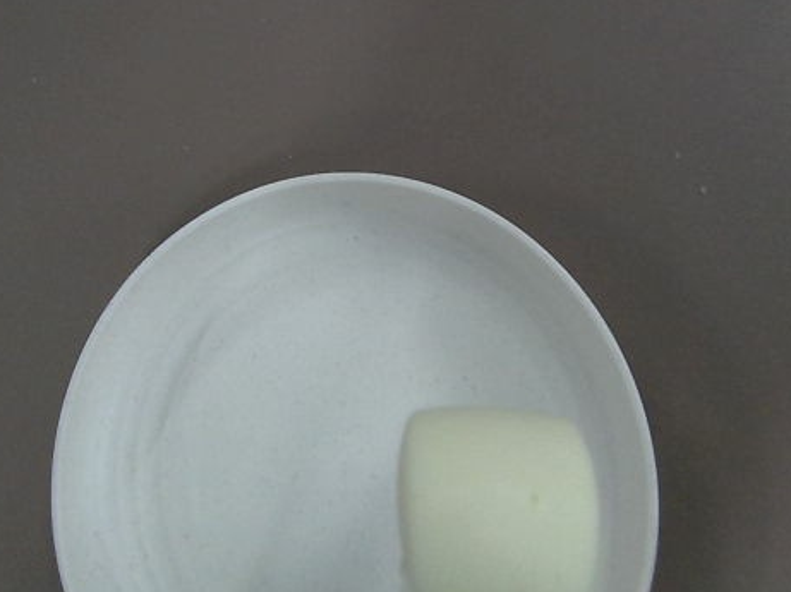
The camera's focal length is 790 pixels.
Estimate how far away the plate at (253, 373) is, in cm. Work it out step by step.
Real size ≈ 18.7 cm
Opposite edges: (69, 391), (635, 391)
Apparent size = 635 − 69 = 566 px
Depth = focal length × real size ÷ apparent size = 790 × 18.7 ÷ 566 = 26.1 cm
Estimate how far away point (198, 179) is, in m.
0.31
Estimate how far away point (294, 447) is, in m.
0.28
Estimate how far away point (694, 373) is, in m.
0.26
